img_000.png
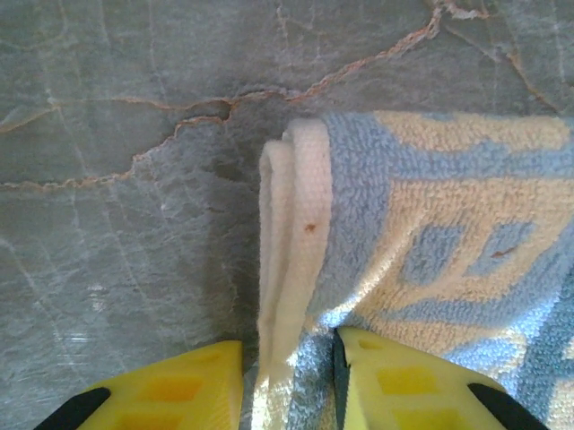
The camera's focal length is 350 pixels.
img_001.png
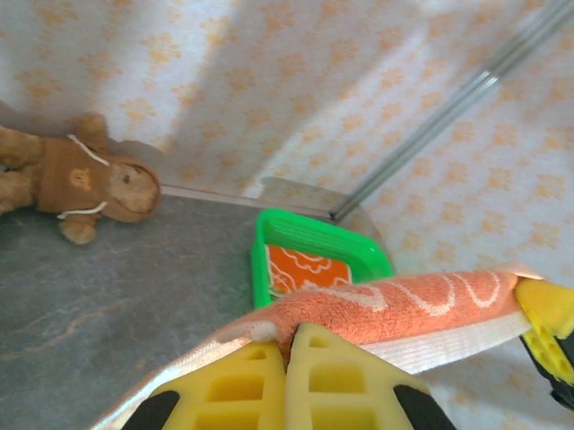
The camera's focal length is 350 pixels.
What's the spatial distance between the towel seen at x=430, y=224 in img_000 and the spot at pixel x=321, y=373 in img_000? 4.6 cm
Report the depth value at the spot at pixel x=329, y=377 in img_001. 7.2 cm
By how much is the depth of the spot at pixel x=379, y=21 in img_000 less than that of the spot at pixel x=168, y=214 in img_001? 64.3 cm
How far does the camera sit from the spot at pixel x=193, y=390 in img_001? 6.4 cm
